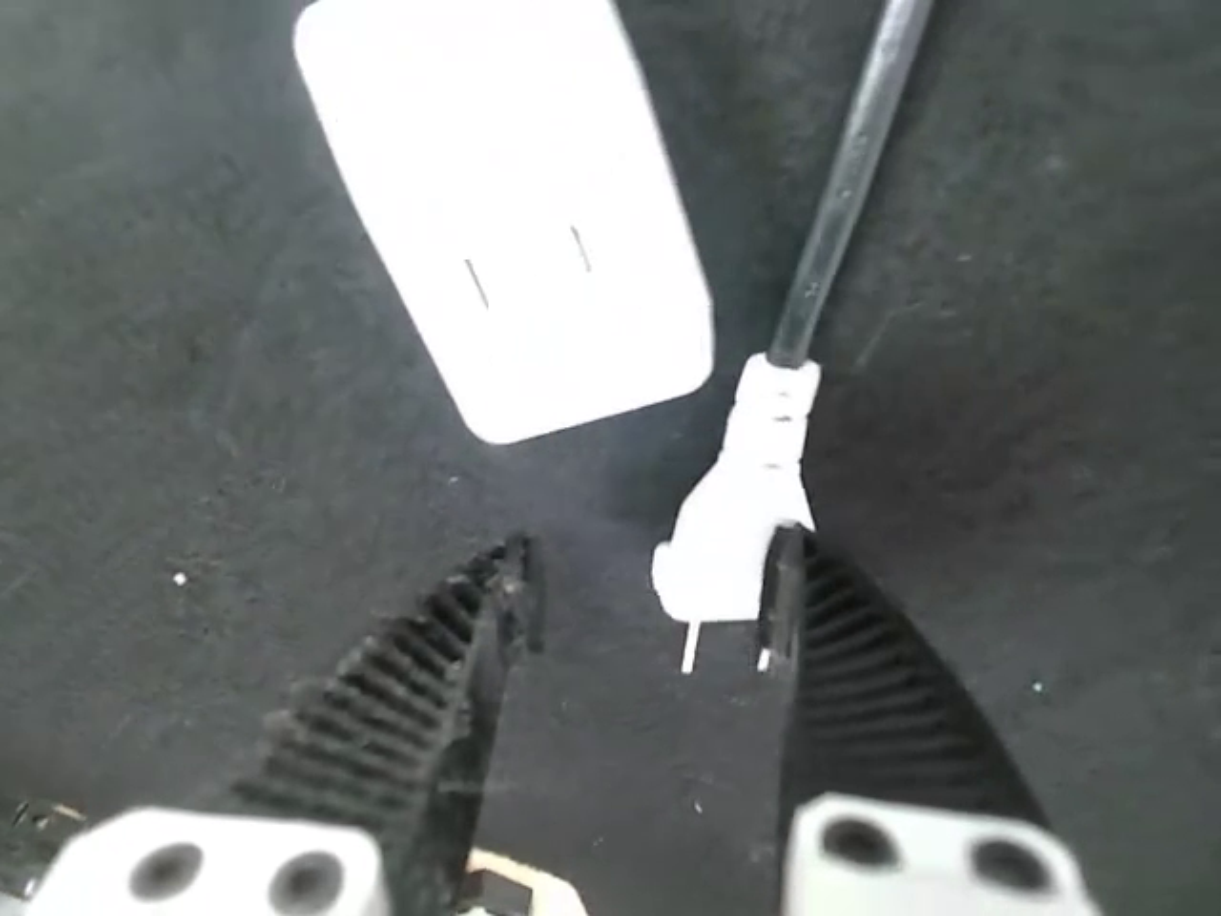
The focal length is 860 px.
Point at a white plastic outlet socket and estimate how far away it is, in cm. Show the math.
Position in the image: (489, 124)
Edge pixels: (370, 238), (662, 148)
Size in pixels = √((662 − 370)² + (238 − 148)²) = 306 px
True size ≈ 3.1 cm
Depth = focal length × true size ÷ size in pixels = 860 × 3.1 ÷ 306 = 8.7 cm
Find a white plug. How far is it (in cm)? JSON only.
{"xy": [752, 495], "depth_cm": 12.2}
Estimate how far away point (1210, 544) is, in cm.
12.3
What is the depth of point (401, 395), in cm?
12.3
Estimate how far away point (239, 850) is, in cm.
7.5
